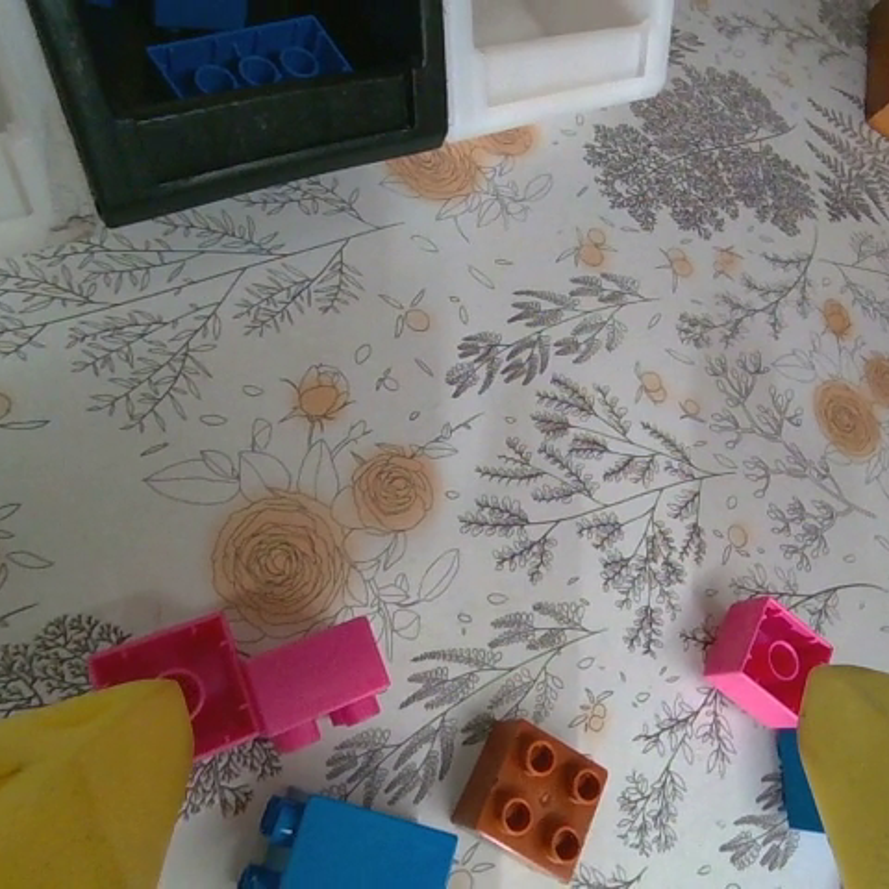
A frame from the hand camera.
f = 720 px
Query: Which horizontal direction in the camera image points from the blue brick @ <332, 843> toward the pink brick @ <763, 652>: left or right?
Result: right
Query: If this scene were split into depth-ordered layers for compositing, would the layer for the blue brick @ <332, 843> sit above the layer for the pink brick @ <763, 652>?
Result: yes
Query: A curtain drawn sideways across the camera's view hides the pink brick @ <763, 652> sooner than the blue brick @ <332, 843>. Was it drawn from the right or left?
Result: right
